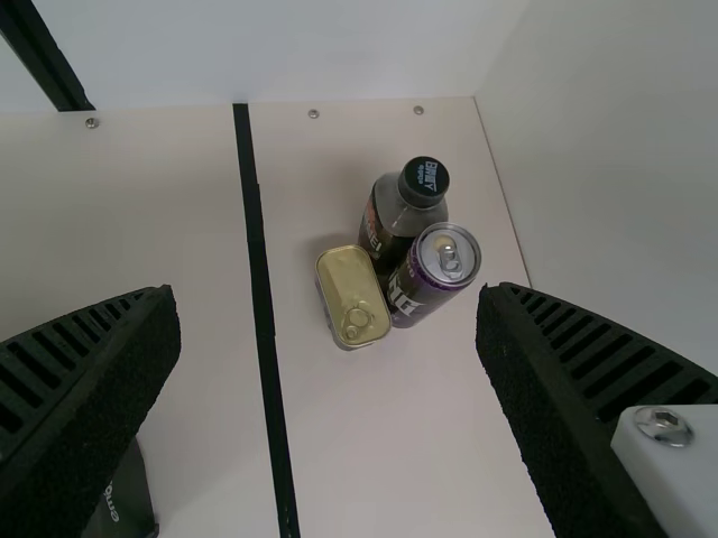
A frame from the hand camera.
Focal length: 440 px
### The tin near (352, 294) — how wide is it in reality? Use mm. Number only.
58

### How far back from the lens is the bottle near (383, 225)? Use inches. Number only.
15

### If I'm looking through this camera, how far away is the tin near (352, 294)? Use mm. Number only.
435

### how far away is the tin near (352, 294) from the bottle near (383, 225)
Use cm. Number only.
8

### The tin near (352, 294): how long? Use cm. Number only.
10

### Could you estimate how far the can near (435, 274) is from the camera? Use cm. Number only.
35

